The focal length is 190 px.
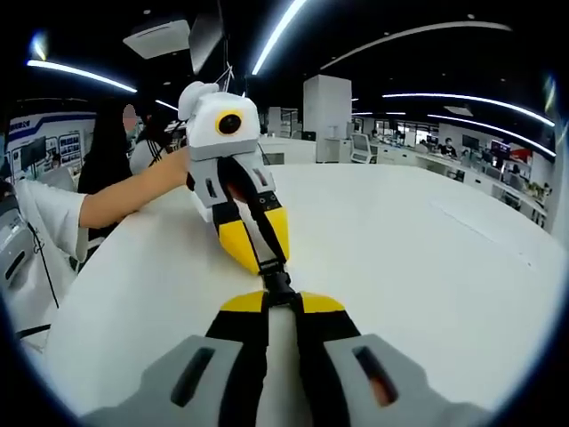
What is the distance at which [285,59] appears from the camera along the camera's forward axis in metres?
3.260

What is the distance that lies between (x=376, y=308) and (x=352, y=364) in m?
0.098

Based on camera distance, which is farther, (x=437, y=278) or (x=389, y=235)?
(x=389, y=235)

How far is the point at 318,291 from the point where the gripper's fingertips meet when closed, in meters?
0.028

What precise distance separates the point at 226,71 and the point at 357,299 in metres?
0.952

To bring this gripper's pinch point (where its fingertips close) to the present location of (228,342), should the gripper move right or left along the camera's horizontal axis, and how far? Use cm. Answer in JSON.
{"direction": "left", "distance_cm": 3.2}

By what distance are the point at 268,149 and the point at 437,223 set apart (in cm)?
195.4

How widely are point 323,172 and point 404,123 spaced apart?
6.021 meters

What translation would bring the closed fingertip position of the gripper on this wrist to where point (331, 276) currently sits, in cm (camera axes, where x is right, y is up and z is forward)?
(3.2, -0.4, 3.5)

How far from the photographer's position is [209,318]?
113 mm

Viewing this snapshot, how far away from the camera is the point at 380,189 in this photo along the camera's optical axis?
0.404 metres

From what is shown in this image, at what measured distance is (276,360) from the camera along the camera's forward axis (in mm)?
88

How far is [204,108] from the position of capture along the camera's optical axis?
14.5 cm

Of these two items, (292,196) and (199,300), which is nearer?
(199,300)

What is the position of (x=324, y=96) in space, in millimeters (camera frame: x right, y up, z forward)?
(1001, 2896, 3968)

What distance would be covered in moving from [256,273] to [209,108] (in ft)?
0.521

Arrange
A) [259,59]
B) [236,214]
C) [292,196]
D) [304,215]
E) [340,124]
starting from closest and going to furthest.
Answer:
[236,214] < [304,215] < [292,196] < [259,59] < [340,124]

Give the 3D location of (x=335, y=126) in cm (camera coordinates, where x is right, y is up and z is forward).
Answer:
(130.4, 216.3, 426.4)

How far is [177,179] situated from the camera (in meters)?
0.247

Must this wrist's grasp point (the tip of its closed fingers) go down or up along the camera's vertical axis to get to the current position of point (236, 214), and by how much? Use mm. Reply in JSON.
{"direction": "up", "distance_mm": 53}

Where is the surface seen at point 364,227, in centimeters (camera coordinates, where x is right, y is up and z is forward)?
(11.2, -2.1, 24.6)

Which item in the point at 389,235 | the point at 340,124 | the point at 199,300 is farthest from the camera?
the point at 340,124

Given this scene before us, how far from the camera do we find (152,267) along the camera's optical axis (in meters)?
0.153

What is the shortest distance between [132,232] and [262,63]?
4.658m

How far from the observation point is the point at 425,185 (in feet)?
1.547

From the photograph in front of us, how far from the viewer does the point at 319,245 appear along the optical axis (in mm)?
209

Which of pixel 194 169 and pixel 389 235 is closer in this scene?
pixel 194 169
